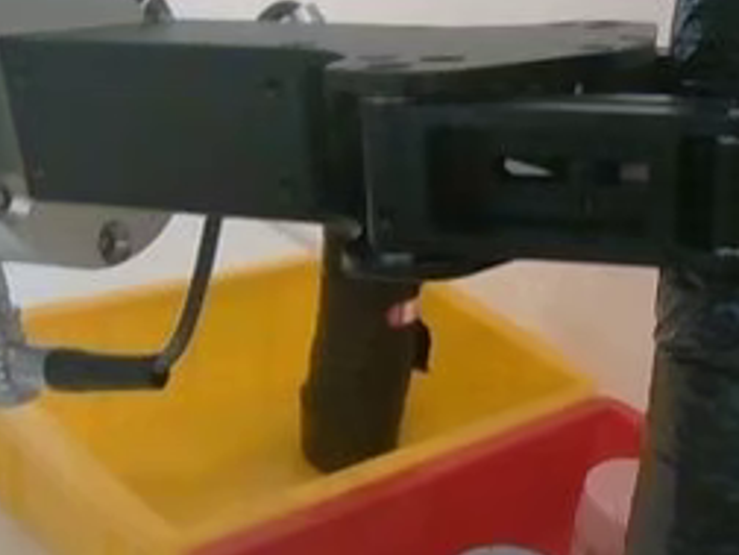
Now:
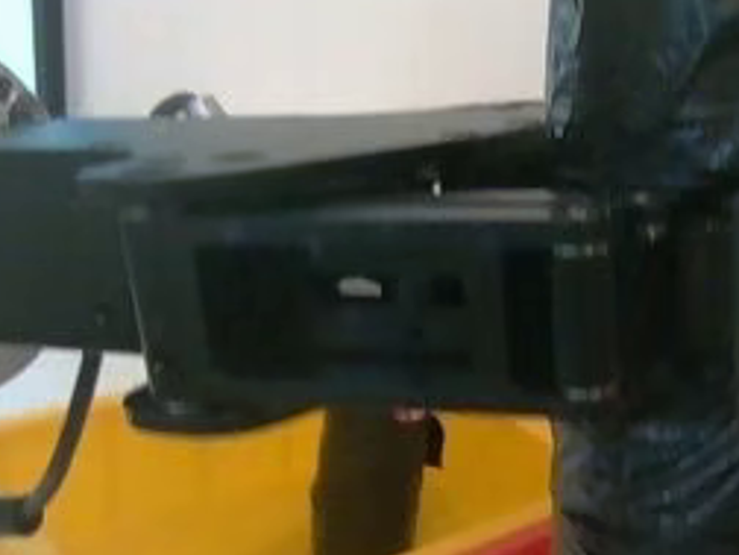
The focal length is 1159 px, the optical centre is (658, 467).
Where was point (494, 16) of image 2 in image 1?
out of view
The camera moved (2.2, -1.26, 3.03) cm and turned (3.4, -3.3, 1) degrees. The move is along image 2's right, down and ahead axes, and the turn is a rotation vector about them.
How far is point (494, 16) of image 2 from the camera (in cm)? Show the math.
Same point in image 1: out of view, so can't triangulate
Depth by eye ≈ 61.1 cm
